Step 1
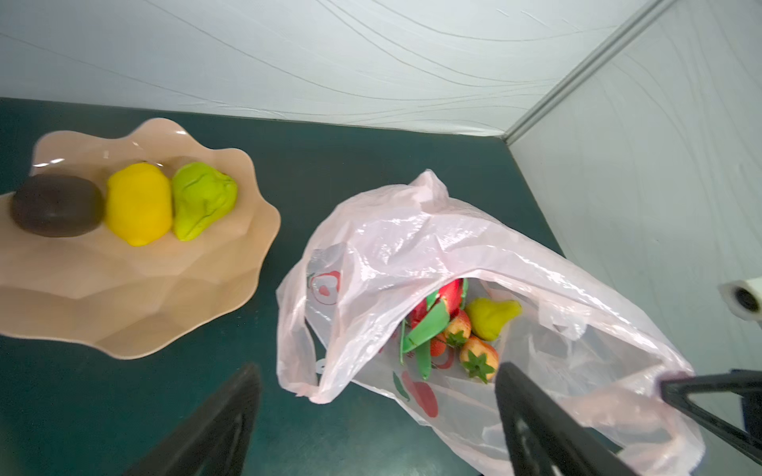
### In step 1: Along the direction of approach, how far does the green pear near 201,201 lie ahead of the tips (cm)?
22.8 centimetres

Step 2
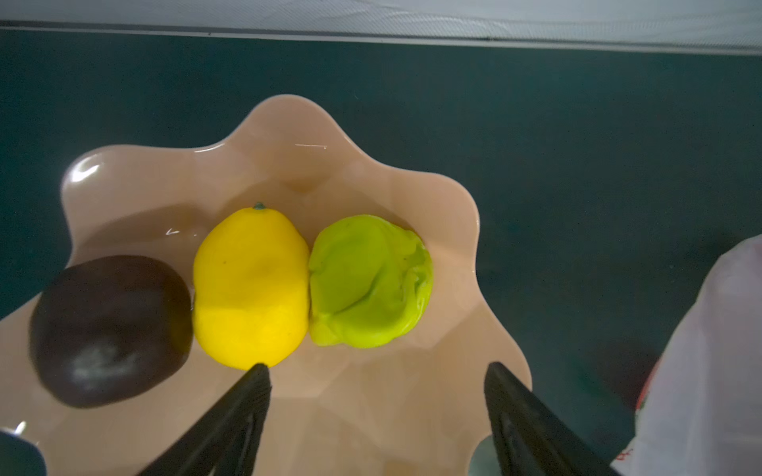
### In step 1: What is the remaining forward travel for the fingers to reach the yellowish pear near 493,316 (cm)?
26.2 centimetres

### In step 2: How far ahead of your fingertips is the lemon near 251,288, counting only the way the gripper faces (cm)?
4.3 centimetres

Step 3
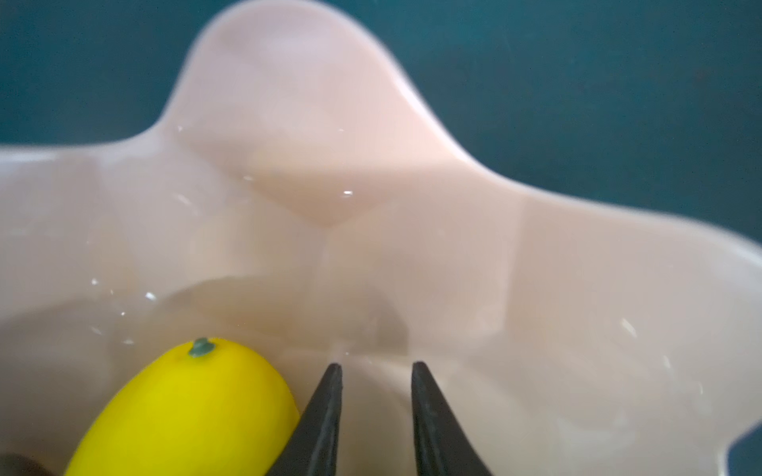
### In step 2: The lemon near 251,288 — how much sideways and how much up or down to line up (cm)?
5.9 centimetres to the left, 0.7 centimetres up

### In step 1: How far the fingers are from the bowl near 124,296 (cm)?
33.6 centimetres

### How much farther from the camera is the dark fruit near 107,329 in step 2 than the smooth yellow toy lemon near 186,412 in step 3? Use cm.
3.6 centimetres

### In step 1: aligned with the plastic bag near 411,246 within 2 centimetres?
No

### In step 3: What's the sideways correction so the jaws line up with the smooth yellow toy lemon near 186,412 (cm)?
5.2 centimetres to the left

